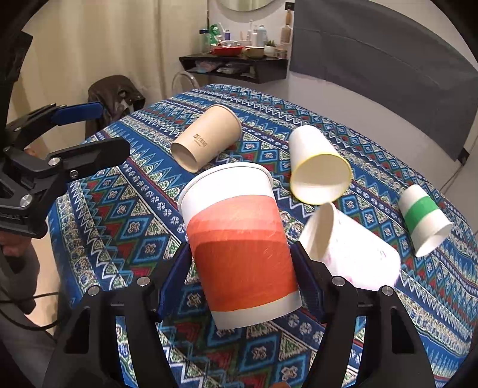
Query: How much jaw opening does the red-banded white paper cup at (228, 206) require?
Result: The red-banded white paper cup at (228, 206) measures 54 mm across.
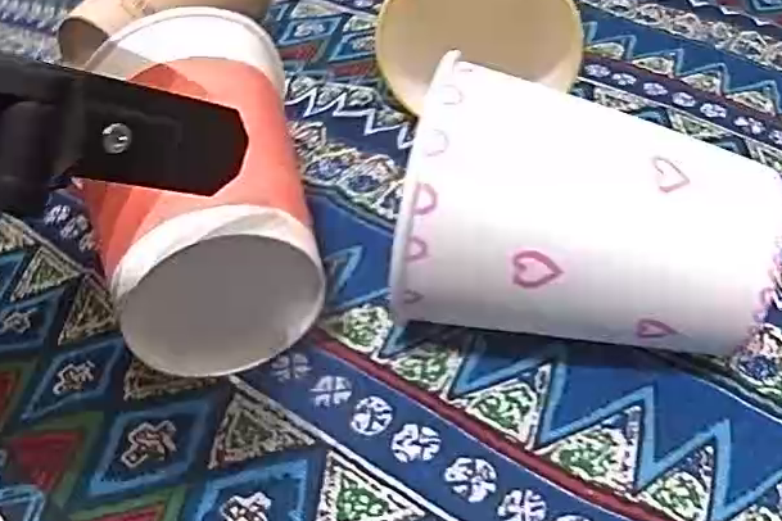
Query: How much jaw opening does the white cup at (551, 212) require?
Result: The white cup at (551, 212) measures 57 mm across.
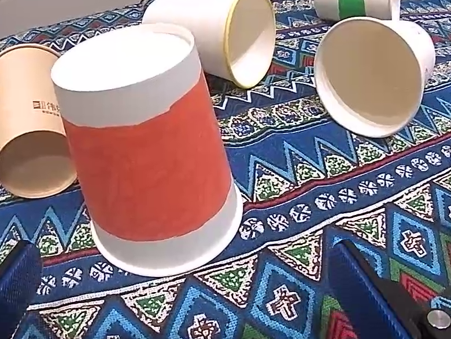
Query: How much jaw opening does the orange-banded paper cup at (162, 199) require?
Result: The orange-banded paper cup at (162, 199) measures 56 mm across.
